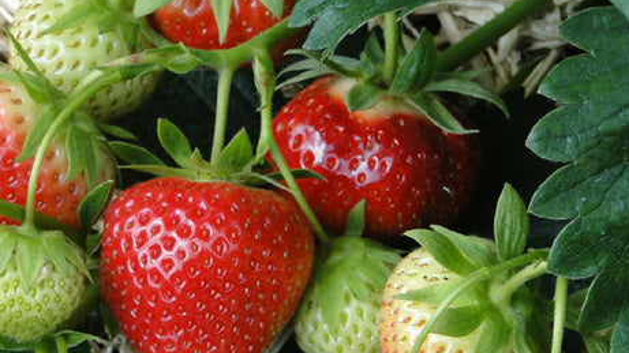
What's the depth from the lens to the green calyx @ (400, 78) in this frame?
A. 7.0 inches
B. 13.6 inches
B.
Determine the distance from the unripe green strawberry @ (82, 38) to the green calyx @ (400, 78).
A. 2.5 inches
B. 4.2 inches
A.
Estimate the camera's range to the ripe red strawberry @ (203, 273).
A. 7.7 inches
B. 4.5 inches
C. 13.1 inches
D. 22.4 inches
C.
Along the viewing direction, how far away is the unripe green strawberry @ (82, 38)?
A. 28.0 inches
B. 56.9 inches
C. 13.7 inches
C.
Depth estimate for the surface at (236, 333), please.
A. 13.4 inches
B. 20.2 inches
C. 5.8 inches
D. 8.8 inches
A.
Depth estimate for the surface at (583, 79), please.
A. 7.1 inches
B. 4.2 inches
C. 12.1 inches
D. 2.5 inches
C.
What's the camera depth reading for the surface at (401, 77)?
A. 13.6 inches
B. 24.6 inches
A.
